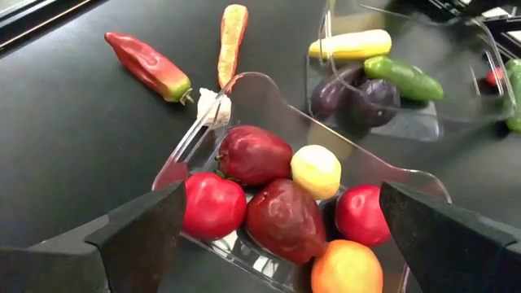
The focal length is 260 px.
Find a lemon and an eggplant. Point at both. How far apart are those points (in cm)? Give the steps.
Lemon: pixel (315, 163), depth ≈ 27.9 cm
Eggplant: pixel (373, 102), depth ≈ 35.6 cm
Difference in the image plane ≈ 12.2 cm
Depth difference = 35.6 − 27.9 = 7.7 cm
Straight-line distance = √(difference in the image plane² + depth difference²) = √(12.2² + 7.7²) = 14.4 cm
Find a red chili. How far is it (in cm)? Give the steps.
Position in the image: (145, 62)
Opposite edges: (107, 32), (192, 100)
Size in the image = √((192 − 107)² + (100 − 32)²) = 109 px
True size ≈ 13.9 cm
Depth = focal length × true size / size in the image = 260 × 13.9 / 109 = 33.2 cm
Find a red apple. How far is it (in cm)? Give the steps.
Position in the image: (216, 198)
Opposite edges: (213, 239), (217, 175)
Size in the image = √((217 − 213)² + (239 − 175)²) = 64 px
True size ≈ 6.2 cm
Depth = focal length × true size / size in the image = 260 × 6.2 / 64 = 25.2 cm
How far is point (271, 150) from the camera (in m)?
0.284
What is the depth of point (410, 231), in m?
0.088
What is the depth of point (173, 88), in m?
0.321
